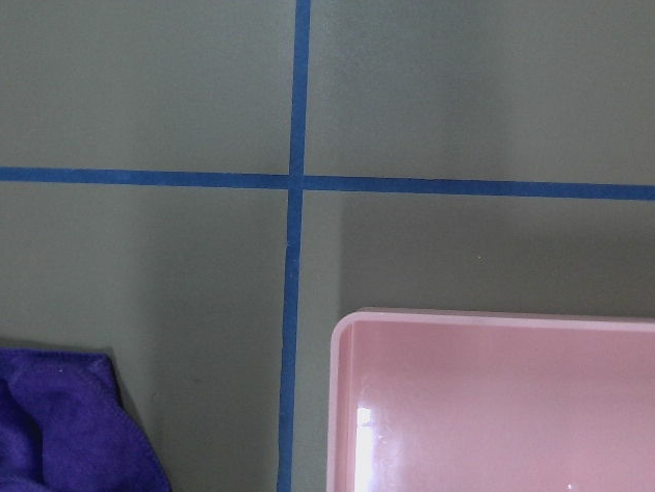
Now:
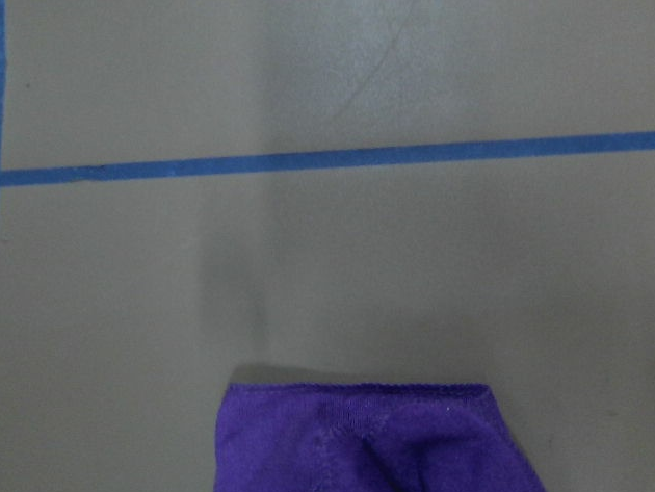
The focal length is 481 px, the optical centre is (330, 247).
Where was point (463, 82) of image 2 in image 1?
[116, 120]
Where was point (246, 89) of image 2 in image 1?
out of view
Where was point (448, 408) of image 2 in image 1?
[62, 370]
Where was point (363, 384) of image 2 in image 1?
[20, 348]
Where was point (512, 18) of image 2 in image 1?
[159, 70]
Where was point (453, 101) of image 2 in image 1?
[108, 135]
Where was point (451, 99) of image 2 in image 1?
[106, 133]
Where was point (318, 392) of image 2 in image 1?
out of view
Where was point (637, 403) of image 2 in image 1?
[215, 374]
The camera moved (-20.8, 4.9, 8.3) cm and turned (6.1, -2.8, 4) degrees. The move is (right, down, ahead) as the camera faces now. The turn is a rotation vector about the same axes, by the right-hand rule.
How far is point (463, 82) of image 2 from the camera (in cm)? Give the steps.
Same point in image 1: (116, 120)
Lens distortion: small
Without the rotation = (116, 120) rotated by (-6.1, 2.8, -4) degrees = (141, 189)
Shift in x = 141 - 463 = -322 px
Pixels from centre = 141 - 330 = -189 px
Depth = (focal length * move right - pixels from centre * move ahead) / shift = (481 * (-20.8) - (-189) * 8.3) / (-322) = (-10004.8 - (-1568.7)) / (-322) = -8436.1 / (-322) = 26.2 cm
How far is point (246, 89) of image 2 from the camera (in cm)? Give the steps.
Same point in image 1: out of view, so can't triangulate
Depth ≈ 27.6 cm
